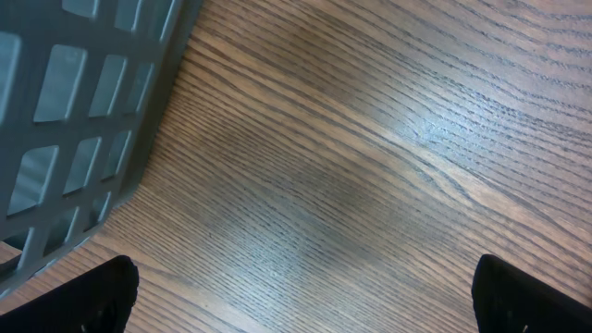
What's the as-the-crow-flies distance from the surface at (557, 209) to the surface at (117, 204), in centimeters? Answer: 26.7 cm
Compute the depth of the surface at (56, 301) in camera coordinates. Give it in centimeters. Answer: It's about 6.4 cm away.
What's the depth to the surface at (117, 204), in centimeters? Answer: The surface at (117, 204) sits about 19.3 cm away.
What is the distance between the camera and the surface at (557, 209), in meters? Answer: Its depth is about 0.171 m.
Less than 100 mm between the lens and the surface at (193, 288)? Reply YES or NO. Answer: NO
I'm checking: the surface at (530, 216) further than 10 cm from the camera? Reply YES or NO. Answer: YES
